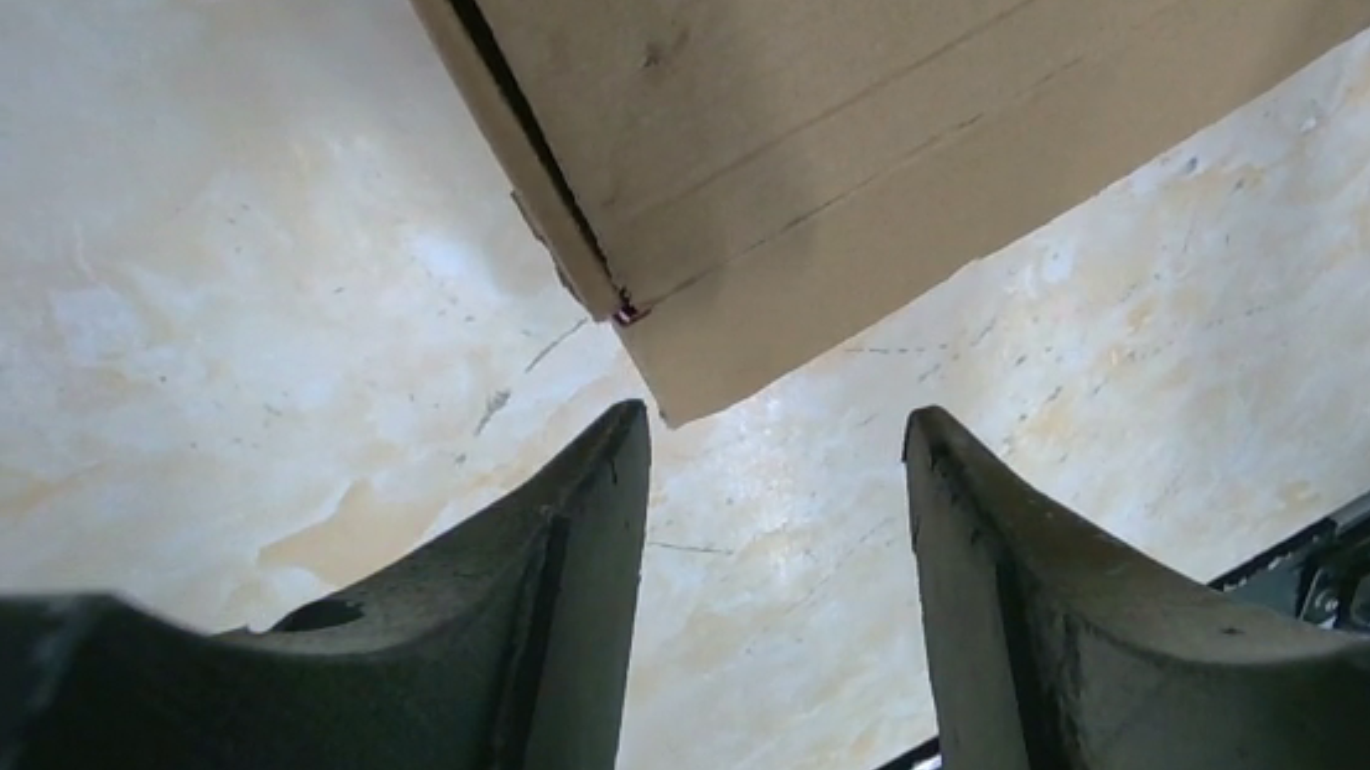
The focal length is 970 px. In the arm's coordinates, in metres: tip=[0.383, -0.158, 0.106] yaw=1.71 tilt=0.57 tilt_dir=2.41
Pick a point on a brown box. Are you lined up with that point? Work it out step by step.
Brown box: at (801, 1)
Spot straight below the gripper: (709, 330)
Offset right in the image: about 0.012 m
Offset up in the image: about 0.060 m
Image right, in the arm's axes = (cos(yaw), sin(yaw)) = (cos(1.71), sin(1.71)) = (-0.139, 0.990)
Image up, in the arm's axes = (-sin(yaw), cos(yaw)) = (-0.990, -0.139)
Move = offset right * image right + offset up * image up = 0.012 * (-0.139, 0.990) + 0.060 * (-0.990, -0.139) = (-0.061, 0.004) m
Goal = tip + move = (0.383, -0.158) + (-0.061, 0.004) = (0.322, -0.154) m
Length of the move = sqrt((-0.061)^2 + 0.004^2) = 0.061 m
Lined up (within 0.02 m)? 0.061 >= 0.02, so no
